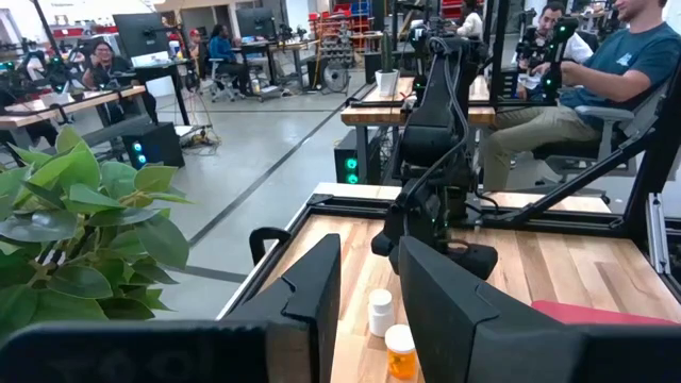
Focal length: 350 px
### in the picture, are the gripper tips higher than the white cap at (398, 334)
yes

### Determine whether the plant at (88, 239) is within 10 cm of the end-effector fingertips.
no

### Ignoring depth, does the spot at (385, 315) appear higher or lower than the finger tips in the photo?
lower

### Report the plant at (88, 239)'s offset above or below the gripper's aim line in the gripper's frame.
4.0 cm down

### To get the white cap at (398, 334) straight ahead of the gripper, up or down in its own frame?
down

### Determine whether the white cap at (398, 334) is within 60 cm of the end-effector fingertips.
yes

